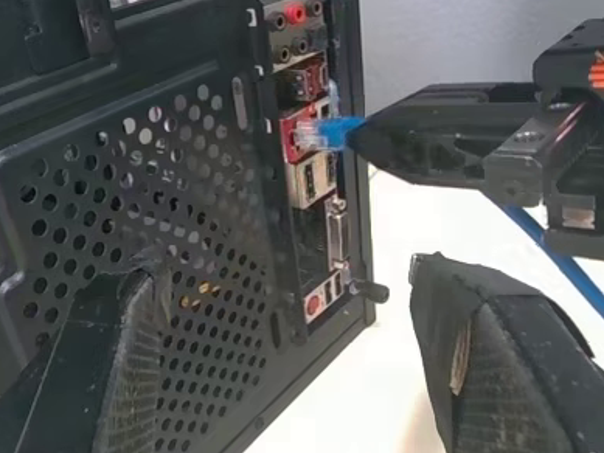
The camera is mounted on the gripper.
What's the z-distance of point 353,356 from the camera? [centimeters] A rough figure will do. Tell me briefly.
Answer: Point 353,356 sits 32 cm from the camera.
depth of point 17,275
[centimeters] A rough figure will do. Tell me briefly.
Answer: The distance from the camera to point 17,275 is 16 cm.
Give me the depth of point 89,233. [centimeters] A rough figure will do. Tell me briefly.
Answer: The scene depth at point 89,233 is 18 cm.
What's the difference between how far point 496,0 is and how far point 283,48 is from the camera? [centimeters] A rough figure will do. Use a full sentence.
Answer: The distance from the camera to point 496,0 exceeds that to point 283,48 by 46 cm.
